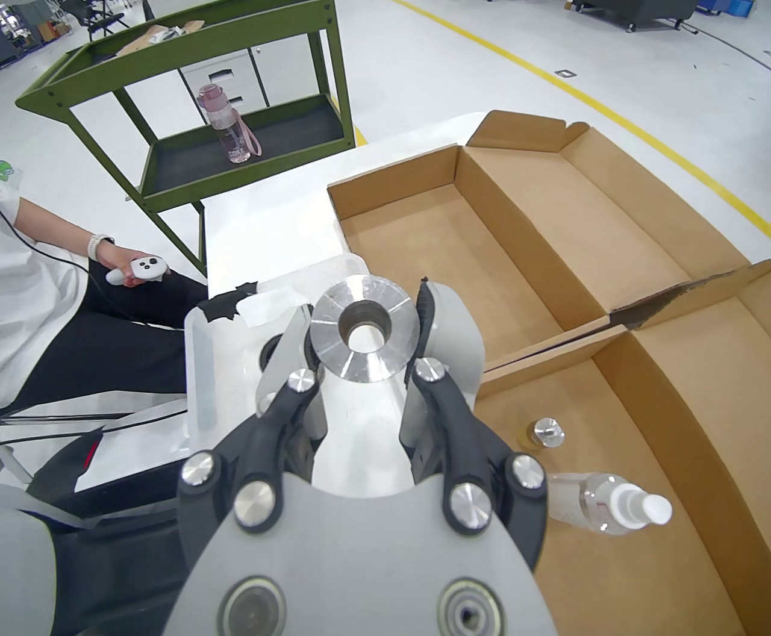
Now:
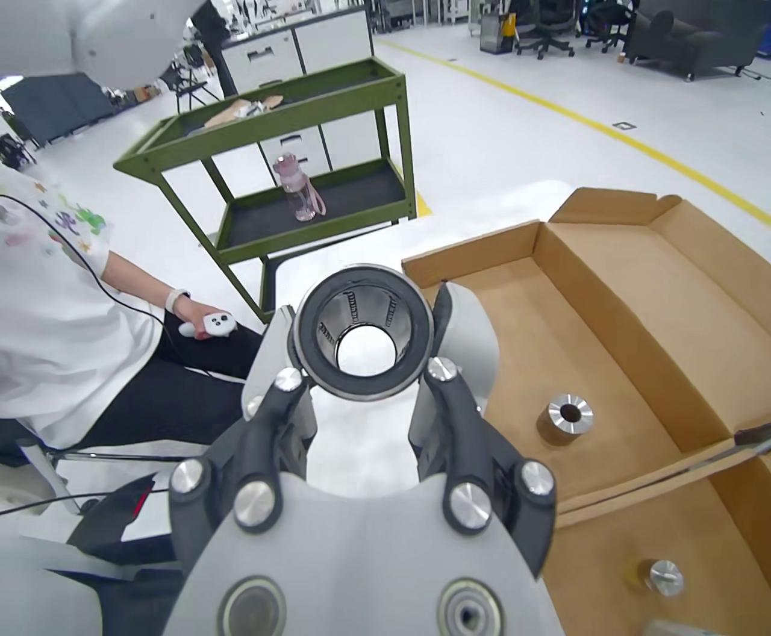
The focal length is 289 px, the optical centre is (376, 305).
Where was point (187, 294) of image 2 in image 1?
[109, 239]
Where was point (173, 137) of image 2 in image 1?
[80, 67]
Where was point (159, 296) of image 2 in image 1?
[80, 243]
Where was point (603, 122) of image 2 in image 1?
[546, 69]
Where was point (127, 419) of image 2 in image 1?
[61, 372]
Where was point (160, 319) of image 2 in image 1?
[85, 267]
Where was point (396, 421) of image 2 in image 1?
hidden
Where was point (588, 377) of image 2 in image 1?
[495, 283]
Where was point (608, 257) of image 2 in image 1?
[517, 177]
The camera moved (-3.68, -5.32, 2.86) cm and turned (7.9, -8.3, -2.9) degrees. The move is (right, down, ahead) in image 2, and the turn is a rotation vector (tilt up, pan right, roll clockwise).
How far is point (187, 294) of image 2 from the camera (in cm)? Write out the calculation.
In image 1: (109, 239)
Lens distortion: too large to triangulate
Estimated depth ≈ 67.4 cm
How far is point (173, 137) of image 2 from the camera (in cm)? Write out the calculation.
In image 1: (80, 67)
Lens distortion: too large to triangulate
Estimated depth ≈ 81.7 cm
